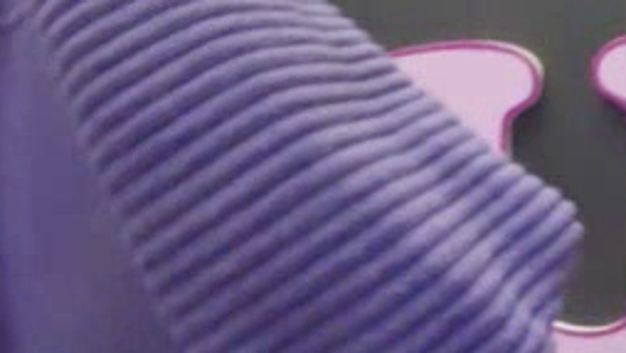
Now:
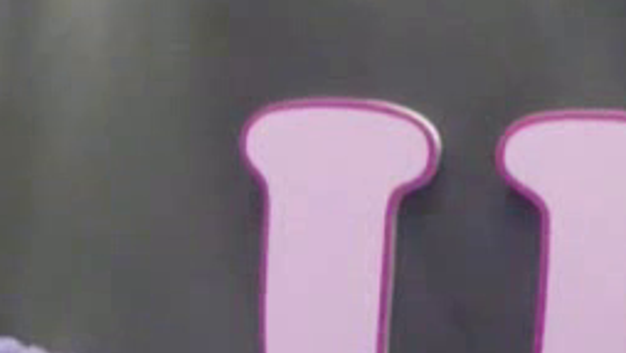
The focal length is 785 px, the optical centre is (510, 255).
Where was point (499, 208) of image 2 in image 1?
[598, 118]
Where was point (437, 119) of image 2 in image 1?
[536, 50]
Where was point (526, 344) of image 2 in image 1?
out of view
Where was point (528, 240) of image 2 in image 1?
out of view
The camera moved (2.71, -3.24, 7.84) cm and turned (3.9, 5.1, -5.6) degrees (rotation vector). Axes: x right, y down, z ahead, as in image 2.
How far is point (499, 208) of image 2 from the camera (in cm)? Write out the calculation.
In image 1: (598, 118)
Lens distortion: too large to triangulate
Depth by eye ≈ 43.2 cm
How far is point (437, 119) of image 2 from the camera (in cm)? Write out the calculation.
In image 1: (536, 50)
Lens distortion: too large to triangulate
Depth by eye ≈ 44.6 cm
